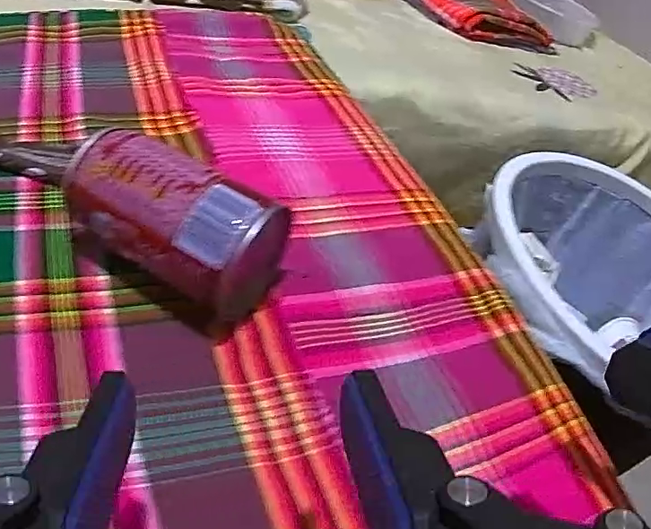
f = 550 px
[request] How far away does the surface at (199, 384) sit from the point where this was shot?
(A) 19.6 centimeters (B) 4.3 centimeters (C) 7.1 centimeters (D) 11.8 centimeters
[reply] (A)
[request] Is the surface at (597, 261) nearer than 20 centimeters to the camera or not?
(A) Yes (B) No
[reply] (B)
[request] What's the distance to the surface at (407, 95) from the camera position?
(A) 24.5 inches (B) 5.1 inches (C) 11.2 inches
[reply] (A)
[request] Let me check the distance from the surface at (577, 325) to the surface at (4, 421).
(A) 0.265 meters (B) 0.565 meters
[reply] (A)
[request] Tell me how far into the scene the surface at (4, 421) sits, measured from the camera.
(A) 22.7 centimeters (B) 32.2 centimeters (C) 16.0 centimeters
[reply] (C)
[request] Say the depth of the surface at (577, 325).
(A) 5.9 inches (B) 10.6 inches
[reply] (B)
